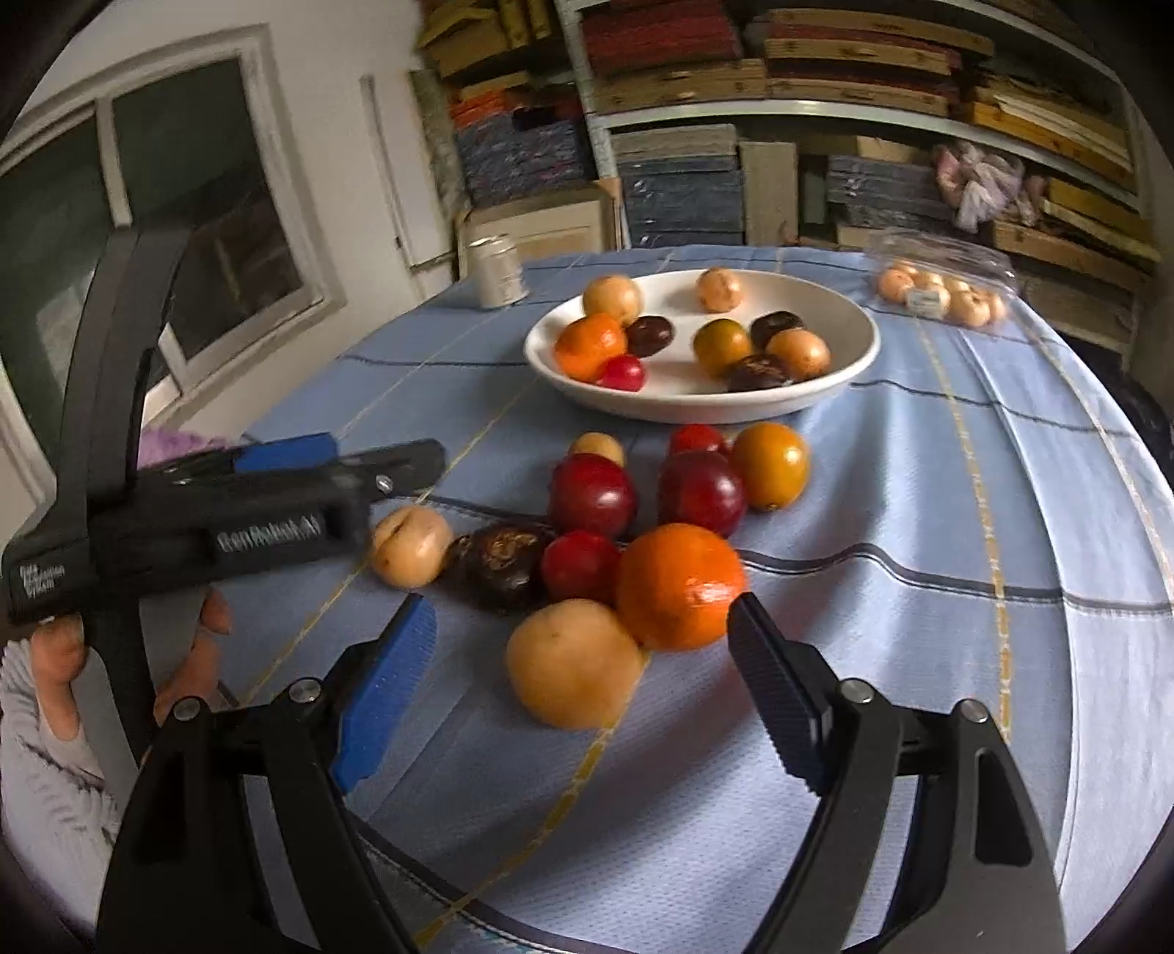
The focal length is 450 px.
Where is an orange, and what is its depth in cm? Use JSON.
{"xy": [681, 584], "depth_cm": 13.5}
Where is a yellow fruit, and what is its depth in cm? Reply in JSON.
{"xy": [574, 661], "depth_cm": 13.2}
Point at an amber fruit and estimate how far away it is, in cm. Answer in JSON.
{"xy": [771, 465], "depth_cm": 17.9}
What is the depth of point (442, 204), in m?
1.427
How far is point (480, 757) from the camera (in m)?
0.134
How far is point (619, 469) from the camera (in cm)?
19.3
